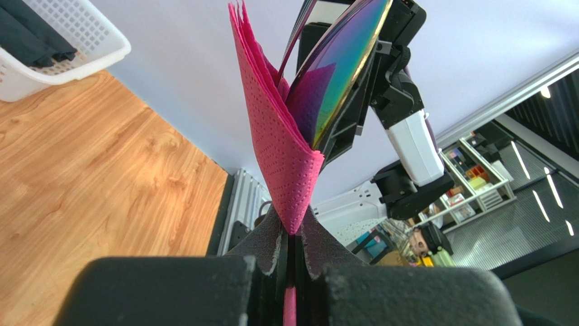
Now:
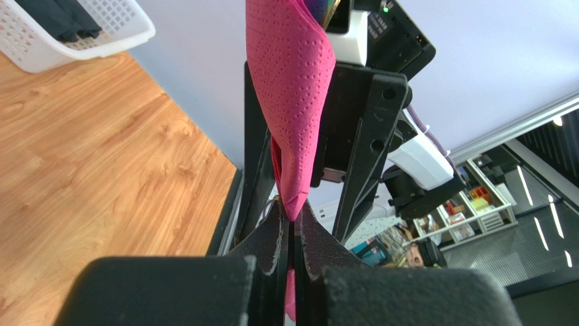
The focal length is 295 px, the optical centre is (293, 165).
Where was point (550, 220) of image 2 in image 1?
[548, 191]
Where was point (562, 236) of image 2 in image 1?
[561, 206]
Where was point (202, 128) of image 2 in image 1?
[189, 138]
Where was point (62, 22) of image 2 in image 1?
[35, 48]
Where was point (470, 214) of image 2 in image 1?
[469, 194]
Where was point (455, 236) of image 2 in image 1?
[456, 217]
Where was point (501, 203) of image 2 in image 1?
[498, 180]
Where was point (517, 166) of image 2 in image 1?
[511, 142]
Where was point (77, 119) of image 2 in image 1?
[61, 142]
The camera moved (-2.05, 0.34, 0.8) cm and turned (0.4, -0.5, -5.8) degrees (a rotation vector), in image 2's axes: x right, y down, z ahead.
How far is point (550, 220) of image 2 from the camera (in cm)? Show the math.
In image 1: (548, 191)
Lens distortion: small
With the camera's turn undone = (548, 191) rotated by (-0.4, 0.5, 5.8) degrees = (549, 219)
Parallax in x = 549 - 550 = -1 px, too small to triangulate
Depth ≈ 384.9 cm
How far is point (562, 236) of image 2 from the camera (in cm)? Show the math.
In image 1: (561, 206)
Lens distortion: small
With the camera's turn undone = (561, 206) rotated by (-0.4, 0.5, 5.8) degrees = (560, 236)
Parallax in x = 560 - 562 = -2 px, too small to triangulate
Depth ≈ 369.8 cm
